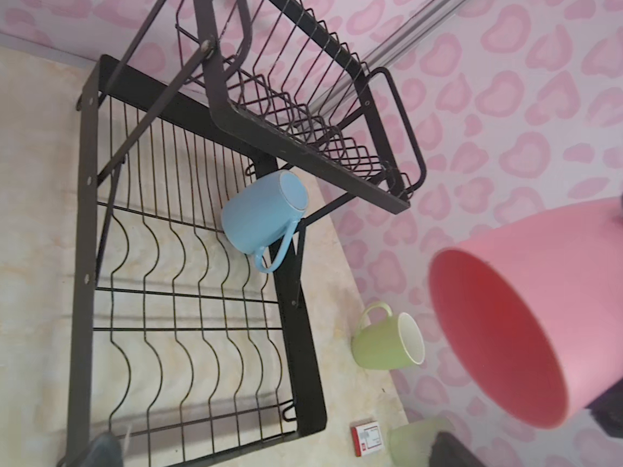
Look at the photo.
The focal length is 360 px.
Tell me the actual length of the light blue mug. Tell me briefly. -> End to end, the light blue mug spans about 122 mm.
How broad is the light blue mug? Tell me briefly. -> Side to side, the width of the light blue mug is about 86 mm.
